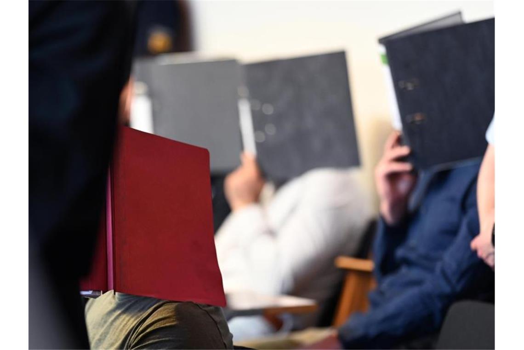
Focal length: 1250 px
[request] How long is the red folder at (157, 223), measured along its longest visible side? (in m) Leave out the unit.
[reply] 0.309
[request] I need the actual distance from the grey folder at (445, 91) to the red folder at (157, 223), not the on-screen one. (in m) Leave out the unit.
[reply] 0.794
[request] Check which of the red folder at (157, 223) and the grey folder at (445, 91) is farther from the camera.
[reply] grey folder
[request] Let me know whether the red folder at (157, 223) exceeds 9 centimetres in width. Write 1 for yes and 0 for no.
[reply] 1
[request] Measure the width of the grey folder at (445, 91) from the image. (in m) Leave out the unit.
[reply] 0.311
